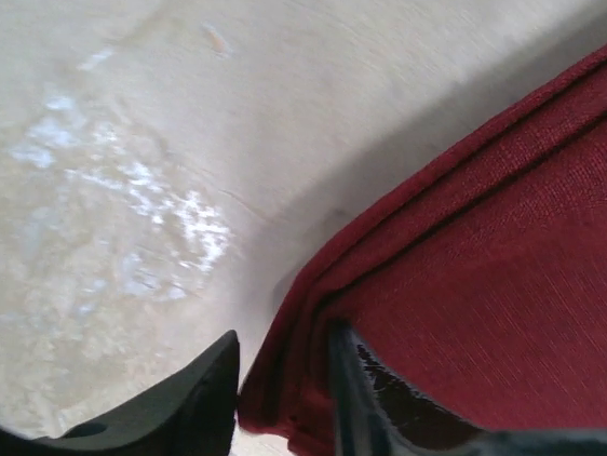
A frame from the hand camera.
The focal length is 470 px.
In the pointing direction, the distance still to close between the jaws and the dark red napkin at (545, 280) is 1.7 cm.
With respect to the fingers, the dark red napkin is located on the right.
